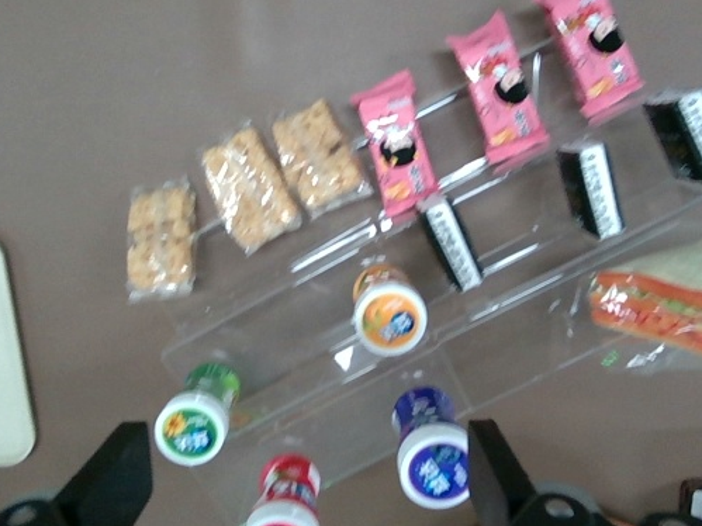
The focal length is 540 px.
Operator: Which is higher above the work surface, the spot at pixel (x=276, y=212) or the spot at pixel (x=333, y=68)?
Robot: The spot at pixel (x=276, y=212).
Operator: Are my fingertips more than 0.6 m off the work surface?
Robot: No.
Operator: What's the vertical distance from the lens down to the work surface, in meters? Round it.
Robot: Around 0.56 m.
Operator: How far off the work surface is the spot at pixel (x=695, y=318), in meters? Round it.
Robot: Around 0.22 m.
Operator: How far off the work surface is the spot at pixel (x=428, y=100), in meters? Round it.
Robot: Around 0.00 m.
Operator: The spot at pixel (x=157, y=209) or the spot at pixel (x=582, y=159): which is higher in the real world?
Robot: The spot at pixel (x=582, y=159).
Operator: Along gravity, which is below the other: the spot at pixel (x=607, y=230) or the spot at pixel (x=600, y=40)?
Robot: The spot at pixel (x=600, y=40).
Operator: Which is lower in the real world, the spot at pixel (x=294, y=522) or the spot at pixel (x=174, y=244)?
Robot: The spot at pixel (x=174, y=244).
